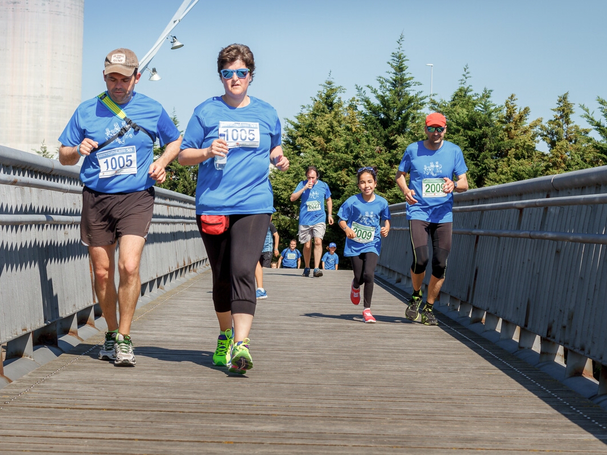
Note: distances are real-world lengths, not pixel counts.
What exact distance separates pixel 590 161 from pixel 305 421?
28661 millimetres

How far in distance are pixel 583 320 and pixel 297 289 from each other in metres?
8.82

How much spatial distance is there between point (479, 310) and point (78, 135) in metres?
4.63

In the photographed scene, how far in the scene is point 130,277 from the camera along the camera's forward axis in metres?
6.08

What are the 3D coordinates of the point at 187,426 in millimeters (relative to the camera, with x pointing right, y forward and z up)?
(-559, 4253, -958)

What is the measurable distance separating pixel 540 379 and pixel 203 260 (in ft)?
42.9

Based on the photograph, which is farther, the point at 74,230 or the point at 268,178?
the point at 74,230

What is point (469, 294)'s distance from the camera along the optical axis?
917 centimetres

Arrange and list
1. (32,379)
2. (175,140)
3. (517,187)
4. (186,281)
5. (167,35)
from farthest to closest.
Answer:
1. (167,35)
2. (186,281)
3. (517,187)
4. (175,140)
5. (32,379)

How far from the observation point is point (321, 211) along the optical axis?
16891mm

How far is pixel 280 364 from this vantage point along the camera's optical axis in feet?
20.6

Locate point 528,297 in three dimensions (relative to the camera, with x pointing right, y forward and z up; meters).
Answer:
(1.78, 6.99, -0.55)

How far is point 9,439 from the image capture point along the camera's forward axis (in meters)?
3.93

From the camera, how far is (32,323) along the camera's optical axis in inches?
231

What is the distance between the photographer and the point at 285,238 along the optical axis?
64.3 m

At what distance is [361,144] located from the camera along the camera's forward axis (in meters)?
58.2

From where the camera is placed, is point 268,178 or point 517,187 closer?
point 268,178

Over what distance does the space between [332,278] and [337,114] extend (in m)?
55.7

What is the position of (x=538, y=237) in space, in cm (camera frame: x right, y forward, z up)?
(185, 694, -8)

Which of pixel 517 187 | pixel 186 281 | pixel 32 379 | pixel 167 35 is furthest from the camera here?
pixel 167 35

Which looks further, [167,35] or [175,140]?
[167,35]

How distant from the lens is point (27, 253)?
597 centimetres

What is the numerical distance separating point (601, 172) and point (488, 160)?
46.3 meters
